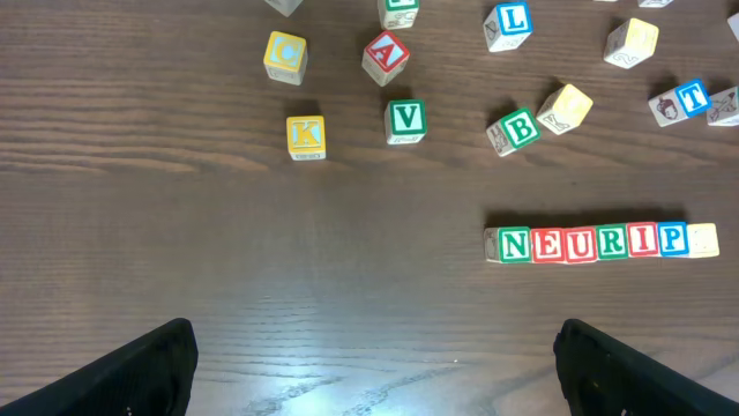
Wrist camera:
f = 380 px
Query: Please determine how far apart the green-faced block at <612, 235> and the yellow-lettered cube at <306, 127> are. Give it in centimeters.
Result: Around 28.2 centimeters.
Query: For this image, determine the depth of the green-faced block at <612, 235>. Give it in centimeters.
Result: It's 33.0 centimeters away.
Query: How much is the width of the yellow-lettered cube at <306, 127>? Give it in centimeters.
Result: About 3.0 centimeters.
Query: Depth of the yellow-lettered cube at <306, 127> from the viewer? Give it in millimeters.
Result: About 307 millimeters.
